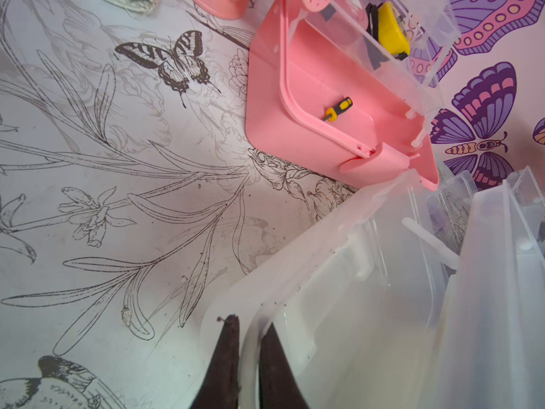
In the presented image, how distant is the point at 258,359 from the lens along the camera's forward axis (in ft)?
0.262

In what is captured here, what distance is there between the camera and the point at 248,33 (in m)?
0.274

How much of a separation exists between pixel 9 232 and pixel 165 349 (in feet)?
0.371

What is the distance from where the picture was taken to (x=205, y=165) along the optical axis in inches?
7.87

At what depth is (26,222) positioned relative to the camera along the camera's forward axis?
0.120 meters

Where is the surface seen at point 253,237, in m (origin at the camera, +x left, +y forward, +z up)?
(0.019, 0.213, -0.028)

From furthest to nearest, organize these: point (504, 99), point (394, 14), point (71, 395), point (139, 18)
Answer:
1. point (504, 99)
2. point (394, 14)
3. point (139, 18)
4. point (71, 395)

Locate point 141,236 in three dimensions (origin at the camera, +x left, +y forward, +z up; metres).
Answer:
(0.094, 0.155, -0.021)

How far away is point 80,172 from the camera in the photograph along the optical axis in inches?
5.58

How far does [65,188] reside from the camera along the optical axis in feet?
0.441

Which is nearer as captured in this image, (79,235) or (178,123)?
(79,235)

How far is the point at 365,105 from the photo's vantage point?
376 millimetres

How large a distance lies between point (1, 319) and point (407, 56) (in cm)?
43.5

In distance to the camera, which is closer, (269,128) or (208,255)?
(208,255)

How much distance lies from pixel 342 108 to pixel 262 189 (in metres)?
0.177

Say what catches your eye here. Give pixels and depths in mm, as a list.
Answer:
- pink toolbox [287, 149]: 232 mm

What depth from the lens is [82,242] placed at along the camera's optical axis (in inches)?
5.28

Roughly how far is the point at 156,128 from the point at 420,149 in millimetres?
331
